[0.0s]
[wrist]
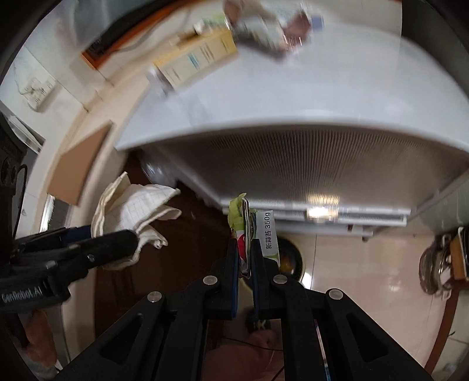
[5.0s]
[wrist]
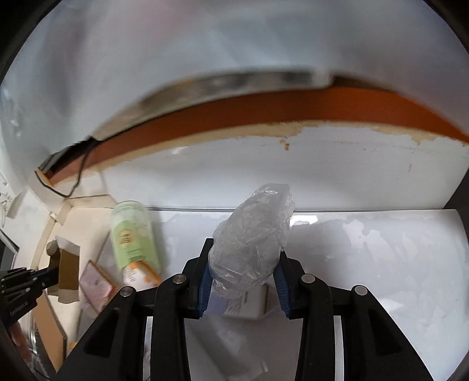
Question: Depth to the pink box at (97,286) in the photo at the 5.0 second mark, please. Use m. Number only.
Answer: 0.178

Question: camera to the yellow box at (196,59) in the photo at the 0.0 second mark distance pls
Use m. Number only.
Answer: 0.199

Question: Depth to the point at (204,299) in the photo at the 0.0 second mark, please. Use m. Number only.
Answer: 0.066

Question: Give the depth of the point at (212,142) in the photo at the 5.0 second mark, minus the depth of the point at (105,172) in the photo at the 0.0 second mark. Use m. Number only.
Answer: -0.065

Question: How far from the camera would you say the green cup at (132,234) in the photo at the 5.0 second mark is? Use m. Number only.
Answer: 0.184

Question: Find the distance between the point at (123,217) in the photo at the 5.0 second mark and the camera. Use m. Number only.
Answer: 0.194

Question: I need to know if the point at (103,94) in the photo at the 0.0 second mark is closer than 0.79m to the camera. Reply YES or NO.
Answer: YES

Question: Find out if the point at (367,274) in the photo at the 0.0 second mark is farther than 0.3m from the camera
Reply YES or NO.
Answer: YES

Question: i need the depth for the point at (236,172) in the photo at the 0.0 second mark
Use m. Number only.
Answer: 0.336

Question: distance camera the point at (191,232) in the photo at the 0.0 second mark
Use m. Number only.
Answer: 0.487

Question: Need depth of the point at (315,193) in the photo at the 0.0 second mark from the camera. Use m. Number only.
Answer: 0.365

